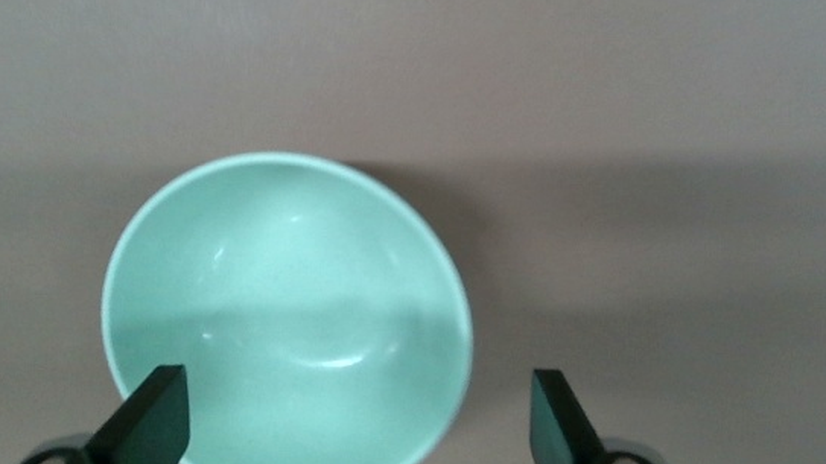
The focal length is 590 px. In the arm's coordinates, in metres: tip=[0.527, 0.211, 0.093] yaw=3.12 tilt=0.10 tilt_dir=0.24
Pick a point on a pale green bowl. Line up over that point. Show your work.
Pale green bowl: pixel (276, 273)
Going straight down, the gripper lands at: (395, 284)
Gap right in the picture: about -0.052 m
Gap up in the picture: about 0.002 m
Picture right, in the arm's axes = (cos(yaw), sin(yaw)) = (cos(3.12), sin(3.12)) = (-1.000, 0.022)
Picture up, in the arm's axes = (-sin(yaw), cos(yaw)) = (-0.022, -1.000)
Move = gap right * picture right + gap up * picture up = -0.052 * (-1.000, 0.022) + 0.002 * (-0.022, -1.000) = (0.052, -0.003) m
Goal = tip + move = (0.527, 0.211) + (0.052, -0.003) = (0.579, 0.208) m
Length of the move = sqrt(0.052^2 + (-0.003)^2) = 0.052 m
Already lined up (within 0.02 m)? 0.052 >= 0.02, so no
